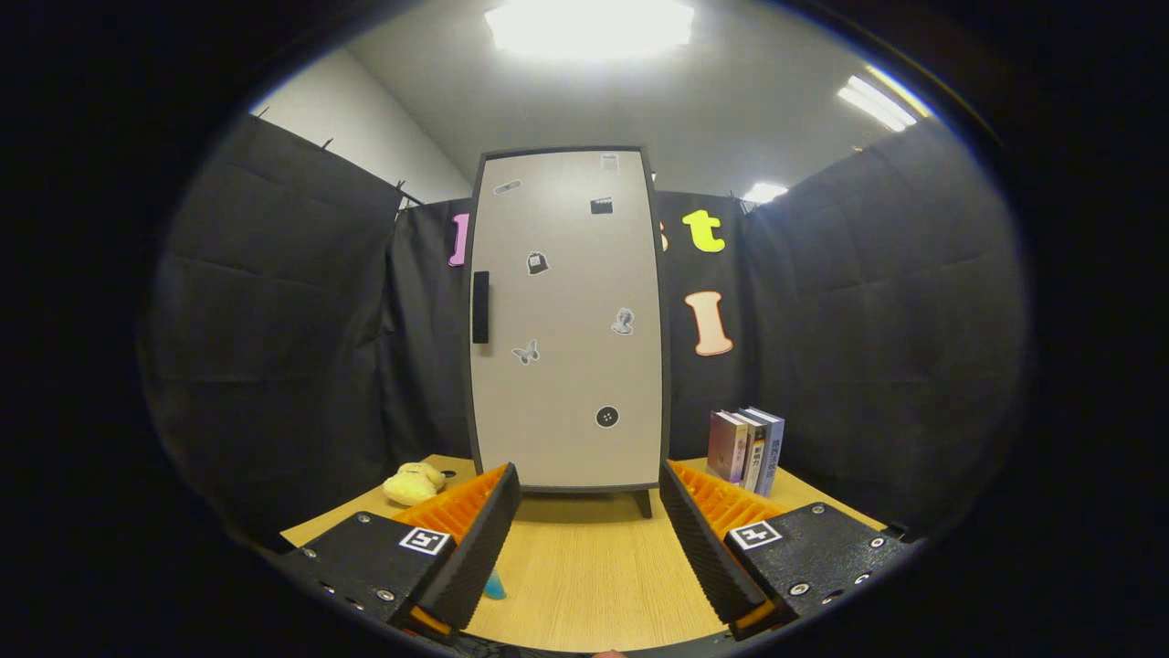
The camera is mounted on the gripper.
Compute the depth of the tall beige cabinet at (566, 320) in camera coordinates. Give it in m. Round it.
roughly 0.51 m

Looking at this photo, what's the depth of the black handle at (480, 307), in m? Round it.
roughly 0.49 m

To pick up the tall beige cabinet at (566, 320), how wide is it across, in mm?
roughly 333 mm

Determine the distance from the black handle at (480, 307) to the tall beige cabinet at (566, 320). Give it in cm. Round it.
roughly 15 cm

